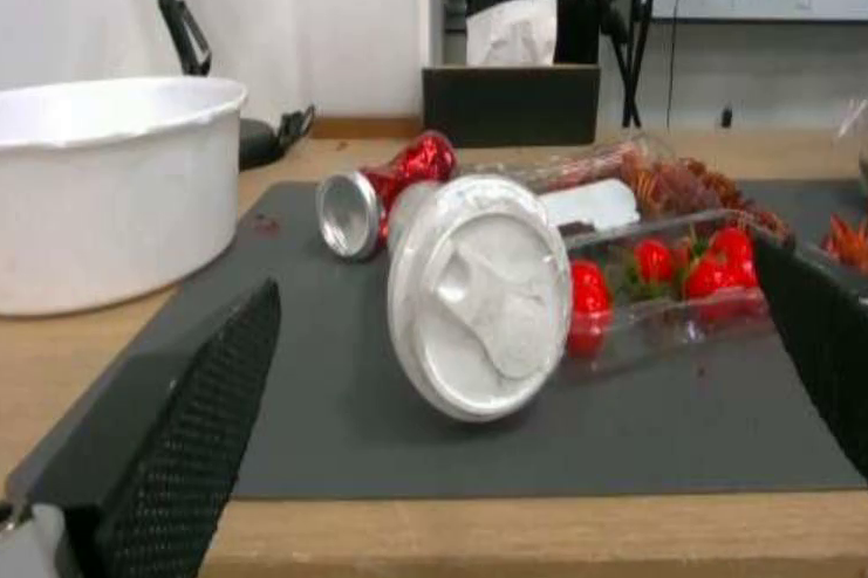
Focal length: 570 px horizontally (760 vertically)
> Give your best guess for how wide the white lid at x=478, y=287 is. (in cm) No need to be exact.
9 cm wide.
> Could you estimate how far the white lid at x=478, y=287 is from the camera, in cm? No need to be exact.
About 26 cm from the camera.
